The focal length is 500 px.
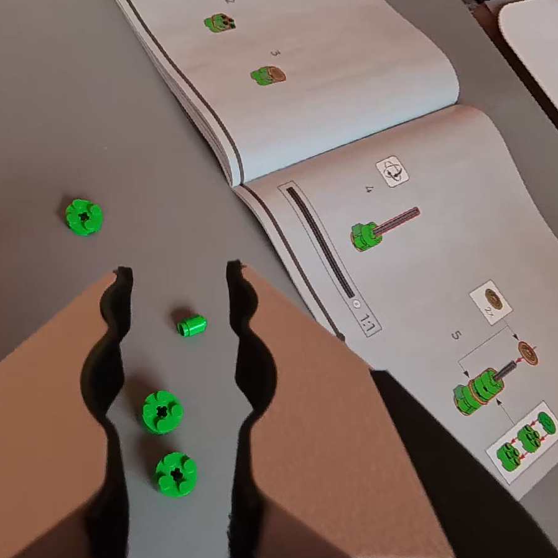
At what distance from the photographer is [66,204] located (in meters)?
0.21

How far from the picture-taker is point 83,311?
106mm

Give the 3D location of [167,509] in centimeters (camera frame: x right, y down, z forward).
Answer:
(-4.4, 8.8, 18.1)

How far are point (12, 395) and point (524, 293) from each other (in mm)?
289

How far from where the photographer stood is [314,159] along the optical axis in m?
0.28

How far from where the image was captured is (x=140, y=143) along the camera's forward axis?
243mm

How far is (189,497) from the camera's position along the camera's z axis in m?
0.19

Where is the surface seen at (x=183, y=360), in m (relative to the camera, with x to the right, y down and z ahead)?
(-0.042, 0.035, 0.207)

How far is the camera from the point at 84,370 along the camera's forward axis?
0.09 meters

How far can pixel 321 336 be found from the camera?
10.8cm

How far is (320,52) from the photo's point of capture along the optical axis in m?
0.31

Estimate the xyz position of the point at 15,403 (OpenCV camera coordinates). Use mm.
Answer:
(-46, 22, 79)

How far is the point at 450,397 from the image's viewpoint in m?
0.26
